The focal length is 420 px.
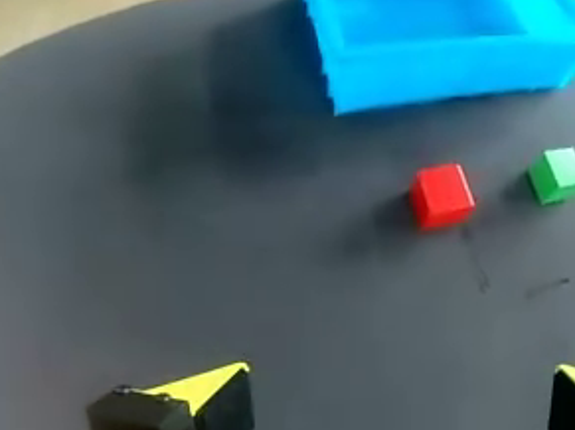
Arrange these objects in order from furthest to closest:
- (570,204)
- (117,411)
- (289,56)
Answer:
(289,56) > (570,204) > (117,411)

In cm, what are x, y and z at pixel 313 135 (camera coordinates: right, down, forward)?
(1.8, -5.8, 29.9)

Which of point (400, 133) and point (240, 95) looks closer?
point (400, 133)

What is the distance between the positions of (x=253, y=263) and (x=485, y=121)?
0.206 metres

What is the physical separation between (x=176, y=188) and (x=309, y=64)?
14.4 centimetres

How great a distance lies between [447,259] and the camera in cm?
25.4

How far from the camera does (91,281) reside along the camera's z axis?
0.890 feet

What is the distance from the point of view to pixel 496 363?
0.225 meters

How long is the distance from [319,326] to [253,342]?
42 mm

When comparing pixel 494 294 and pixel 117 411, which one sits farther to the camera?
pixel 494 294

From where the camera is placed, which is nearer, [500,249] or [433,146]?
[500,249]

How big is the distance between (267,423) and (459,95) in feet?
0.905

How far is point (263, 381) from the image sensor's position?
23.8 cm

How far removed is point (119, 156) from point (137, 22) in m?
0.158

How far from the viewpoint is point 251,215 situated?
279 mm

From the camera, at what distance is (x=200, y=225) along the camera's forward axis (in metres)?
0.279

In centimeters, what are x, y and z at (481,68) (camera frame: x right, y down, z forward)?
(13.6, -11.0, 26.7)

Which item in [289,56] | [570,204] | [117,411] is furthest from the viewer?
[289,56]

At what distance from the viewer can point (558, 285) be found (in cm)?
23.9

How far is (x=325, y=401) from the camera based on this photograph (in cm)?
23.0

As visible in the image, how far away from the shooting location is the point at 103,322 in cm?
25.9

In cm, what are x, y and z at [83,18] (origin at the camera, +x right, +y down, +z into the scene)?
(-89.6, -78.0, 144.1)

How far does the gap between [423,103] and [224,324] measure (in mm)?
218
